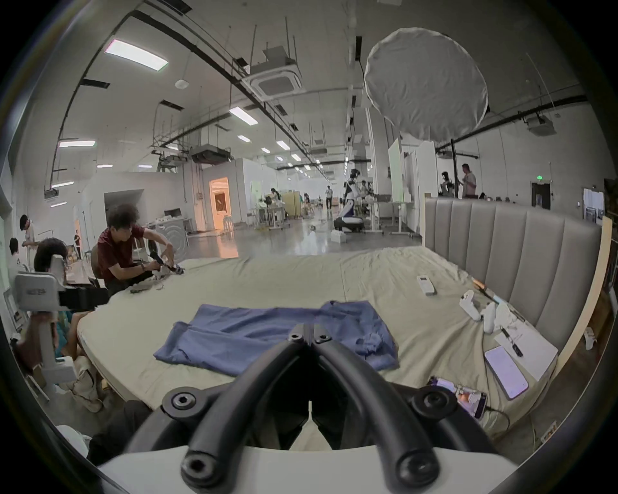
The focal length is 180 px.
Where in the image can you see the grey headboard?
(501, 254)

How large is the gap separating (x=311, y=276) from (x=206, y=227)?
25.531 ft

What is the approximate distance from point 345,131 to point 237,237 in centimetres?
613.6

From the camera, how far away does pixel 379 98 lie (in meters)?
0.939

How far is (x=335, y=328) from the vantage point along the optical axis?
0.477 meters

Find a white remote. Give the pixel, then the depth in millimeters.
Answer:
(425, 285), 630 millimeters

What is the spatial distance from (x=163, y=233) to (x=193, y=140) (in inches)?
247.70

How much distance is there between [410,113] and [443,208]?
70.9 cm

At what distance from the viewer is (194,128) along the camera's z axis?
167.02 inches

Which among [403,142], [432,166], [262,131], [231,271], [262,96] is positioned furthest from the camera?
[262,131]

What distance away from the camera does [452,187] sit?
3.808 m

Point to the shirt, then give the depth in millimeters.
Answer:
[266, 330], 491 millimeters

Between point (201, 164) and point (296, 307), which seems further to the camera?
point (201, 164)

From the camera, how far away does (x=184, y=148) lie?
5658 mm

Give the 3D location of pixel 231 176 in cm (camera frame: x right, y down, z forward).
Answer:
(-320.7, -295.7, 679.7)

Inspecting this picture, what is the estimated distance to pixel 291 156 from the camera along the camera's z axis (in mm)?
7248

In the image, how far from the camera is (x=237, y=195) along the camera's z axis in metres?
6.940

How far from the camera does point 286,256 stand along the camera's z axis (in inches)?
48.00

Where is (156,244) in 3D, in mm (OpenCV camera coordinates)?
(-2306, -40, 2144)

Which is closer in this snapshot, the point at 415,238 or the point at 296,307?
the point at 296,307
